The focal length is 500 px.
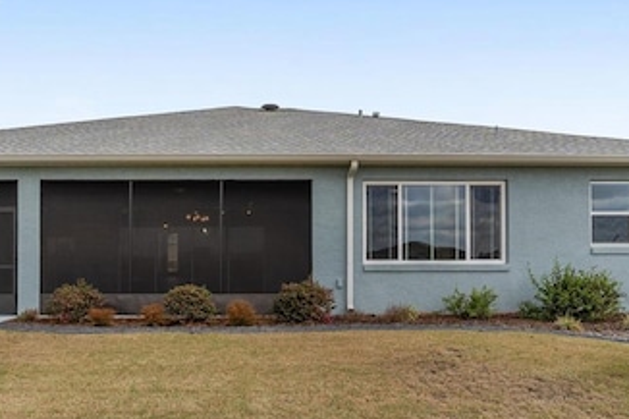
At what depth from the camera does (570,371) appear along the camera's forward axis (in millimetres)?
6158

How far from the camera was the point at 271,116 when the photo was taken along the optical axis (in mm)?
14383

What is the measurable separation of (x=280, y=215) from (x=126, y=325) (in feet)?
12.6

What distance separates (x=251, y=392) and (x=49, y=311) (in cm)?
583

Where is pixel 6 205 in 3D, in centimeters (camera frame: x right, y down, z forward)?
(-651, -8, 982)

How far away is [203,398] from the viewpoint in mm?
5005

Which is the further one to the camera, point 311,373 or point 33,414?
point 311,373

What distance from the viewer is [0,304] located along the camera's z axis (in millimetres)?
9569

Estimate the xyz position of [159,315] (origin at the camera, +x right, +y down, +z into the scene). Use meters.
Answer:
(-2.90, 1.99, 8.85)

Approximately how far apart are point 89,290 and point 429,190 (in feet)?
23.6

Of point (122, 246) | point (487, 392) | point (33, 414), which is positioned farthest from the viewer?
point (122, 246)

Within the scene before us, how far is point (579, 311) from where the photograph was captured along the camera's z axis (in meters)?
10.1

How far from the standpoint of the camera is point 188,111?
1465 centimetres

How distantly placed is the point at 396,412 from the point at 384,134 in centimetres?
858

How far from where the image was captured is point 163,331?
26.7 ft

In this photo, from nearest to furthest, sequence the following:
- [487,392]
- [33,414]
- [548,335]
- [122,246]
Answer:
[33,414], [487,392], [548,335], [122,246]

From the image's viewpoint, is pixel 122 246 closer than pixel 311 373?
No

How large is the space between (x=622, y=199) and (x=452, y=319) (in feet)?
15.3

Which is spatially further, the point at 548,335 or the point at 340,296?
the point at 340,296

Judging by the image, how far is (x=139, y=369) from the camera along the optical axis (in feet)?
19.3

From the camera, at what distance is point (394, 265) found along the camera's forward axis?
10.6 metres

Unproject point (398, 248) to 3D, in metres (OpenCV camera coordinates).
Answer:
(1.65, 0.86, 10.74)

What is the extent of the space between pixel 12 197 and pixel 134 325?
404cm
